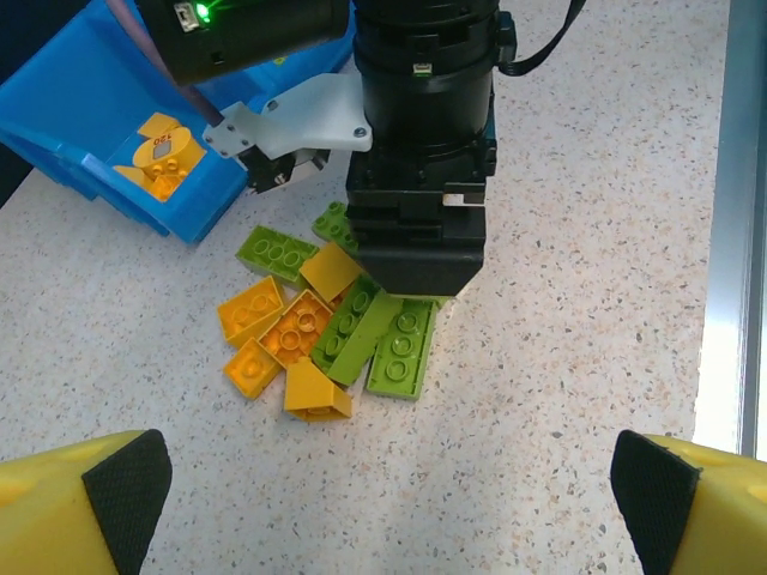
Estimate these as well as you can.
For a narrow frame that holds only half the photo, right or left, which half should go in so the part of the shallow blue plastic tray at (76,104) is included?
Left.
Poking the shallow blue plastic tray at (76,104) so it moves away from the image's vertical centre line: right or left side?
Right.
